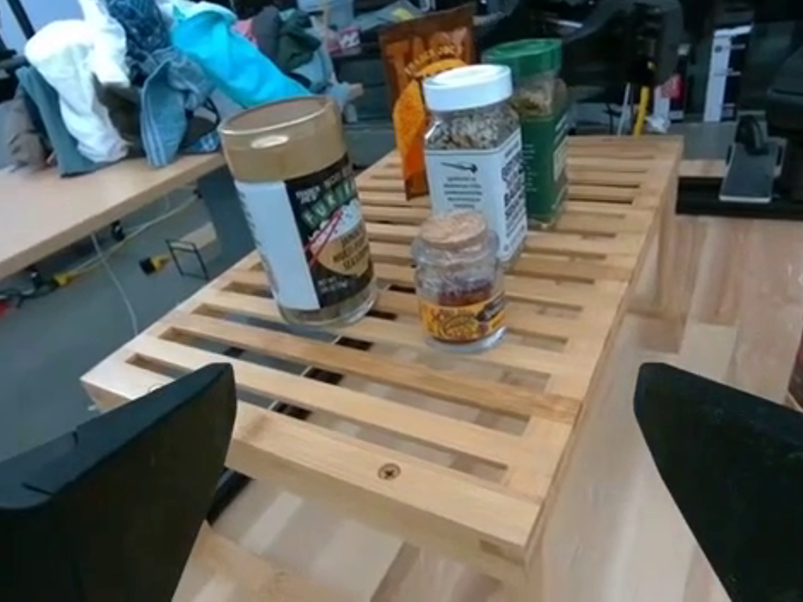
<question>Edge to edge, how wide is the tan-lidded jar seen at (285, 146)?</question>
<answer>To grasp the tan-lidded jar seen at (285, 146), the gripper must open about 0.055 m.</answer>
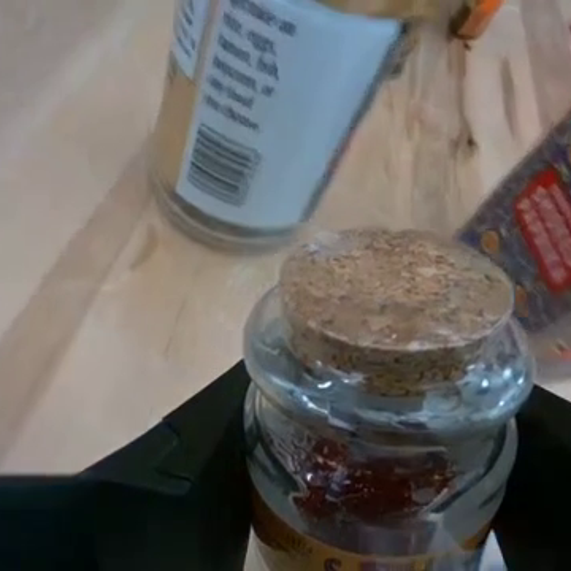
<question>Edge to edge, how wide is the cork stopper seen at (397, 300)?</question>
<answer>To grasp the cork stopper seen at (397, 300), the gripper must open about 0.030 m.</answer>
